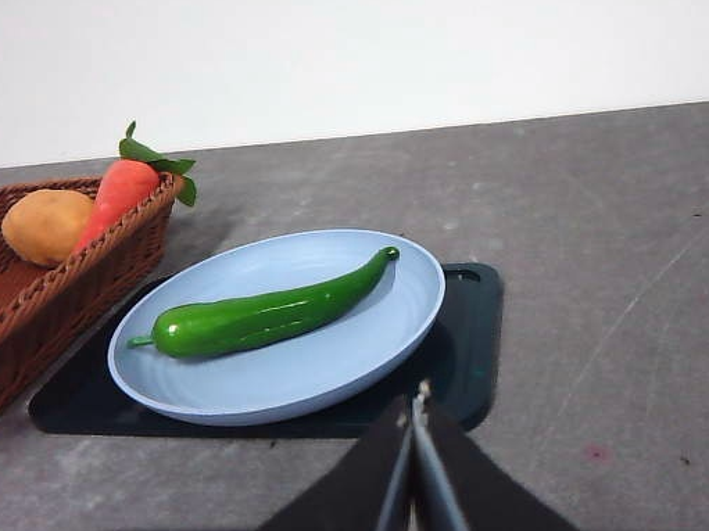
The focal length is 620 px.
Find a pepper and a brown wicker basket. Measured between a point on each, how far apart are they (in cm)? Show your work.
Pepper: pixel (265, 314), depth ≈ 37.1 cm
Brown wicker basket: pixel (14, 308), depth ≈ 35.2 cm
Difference across the image ≈ 13.6 cm
Depth difference = 37.1 - 35.2 = 1.9 cm
Straight-line distance = √(difference across the image² + depth difference²) = √(13.6² + 1.9²) = 13.7 cm
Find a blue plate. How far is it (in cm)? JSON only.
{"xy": [376, 343], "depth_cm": 37.0}
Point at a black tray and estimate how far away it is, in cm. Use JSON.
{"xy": [473, 343], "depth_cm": 35.8}
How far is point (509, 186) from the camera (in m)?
0.563
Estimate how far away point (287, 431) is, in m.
0.322
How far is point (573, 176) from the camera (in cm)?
56.0
